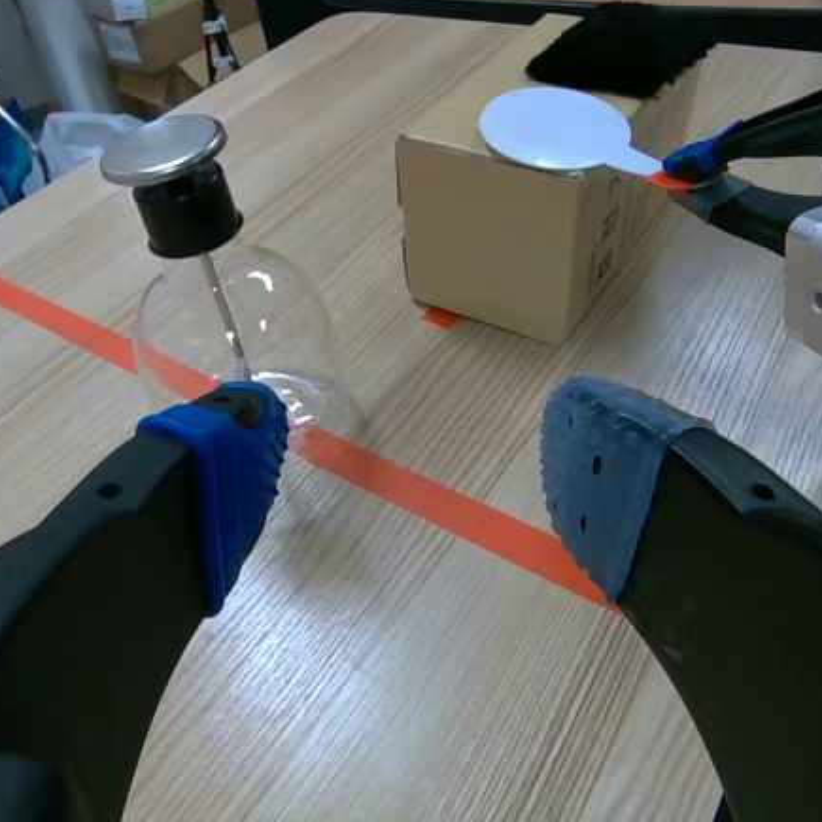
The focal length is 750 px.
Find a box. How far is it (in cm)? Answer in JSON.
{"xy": [511, 244], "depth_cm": 36.6}
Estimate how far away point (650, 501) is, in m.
0.109
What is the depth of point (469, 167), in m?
0.350
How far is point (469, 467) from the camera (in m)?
0.344
